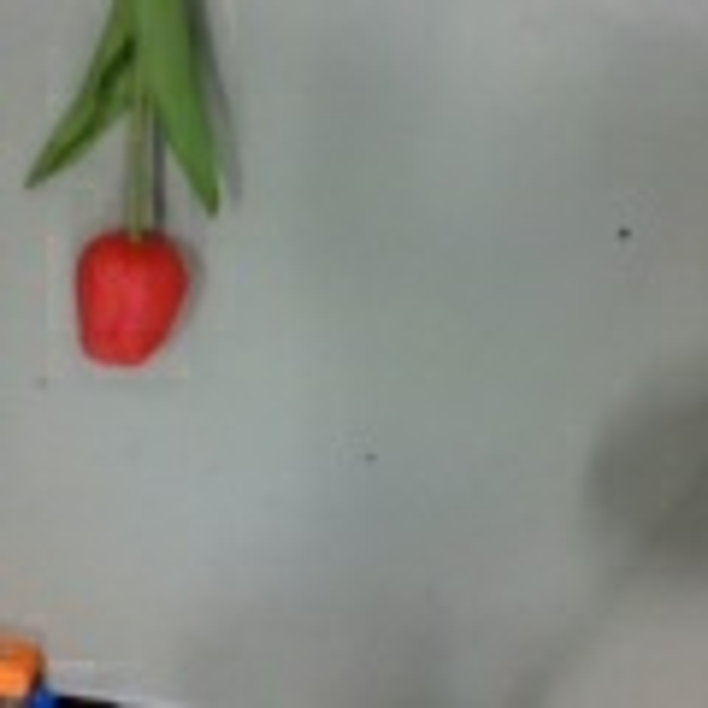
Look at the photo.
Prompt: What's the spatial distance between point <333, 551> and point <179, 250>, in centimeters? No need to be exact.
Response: That's roughly 13 cm.

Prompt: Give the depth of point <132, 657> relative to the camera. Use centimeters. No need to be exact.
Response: Roughly 39 cm.

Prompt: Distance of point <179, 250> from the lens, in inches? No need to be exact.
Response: Point <179, 250> sits about 12 in away.

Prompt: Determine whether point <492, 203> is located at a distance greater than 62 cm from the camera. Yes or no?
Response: no

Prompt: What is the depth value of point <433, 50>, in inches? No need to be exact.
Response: Around 11 in.

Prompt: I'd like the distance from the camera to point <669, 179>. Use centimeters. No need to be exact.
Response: Around 29 cm.

